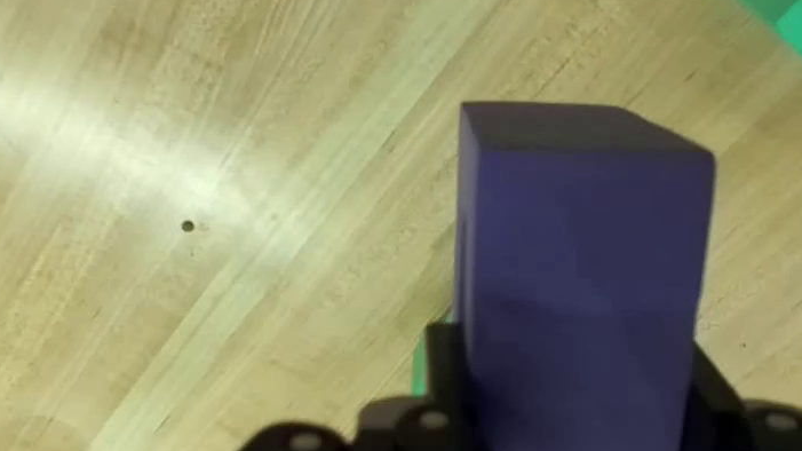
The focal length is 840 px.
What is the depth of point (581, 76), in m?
0.385
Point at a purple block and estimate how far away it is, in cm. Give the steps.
Position in the image: (584, 182)
Opposite edges: (463, 328), (693, 343)
Size in the image = sqrt((693 - 463)**2 + (343 - 328)**2) = 230 px
True size ~ 3.8 cm
Distance = focal length * true size / size in the image = 840 * 3.8 / 230 = 13.9 cm
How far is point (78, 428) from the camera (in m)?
0.507
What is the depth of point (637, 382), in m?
0.141
